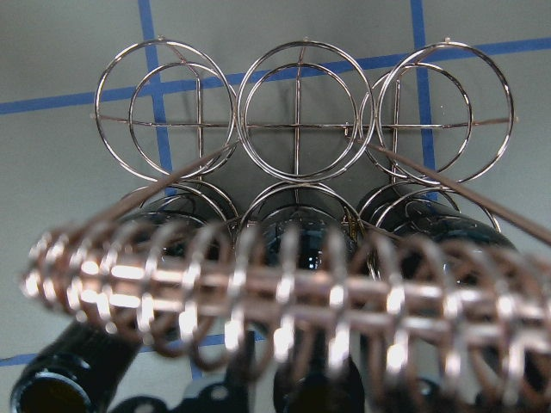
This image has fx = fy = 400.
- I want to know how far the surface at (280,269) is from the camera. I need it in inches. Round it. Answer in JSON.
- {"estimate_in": 4}
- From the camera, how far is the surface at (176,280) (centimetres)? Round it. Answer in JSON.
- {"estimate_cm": 11}
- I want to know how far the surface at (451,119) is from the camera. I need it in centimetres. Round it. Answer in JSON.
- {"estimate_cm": 36}
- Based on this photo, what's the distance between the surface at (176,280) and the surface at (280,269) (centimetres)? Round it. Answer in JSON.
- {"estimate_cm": 3}
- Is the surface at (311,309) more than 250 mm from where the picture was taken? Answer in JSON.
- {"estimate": false}
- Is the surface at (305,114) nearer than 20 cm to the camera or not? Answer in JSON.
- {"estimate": false}
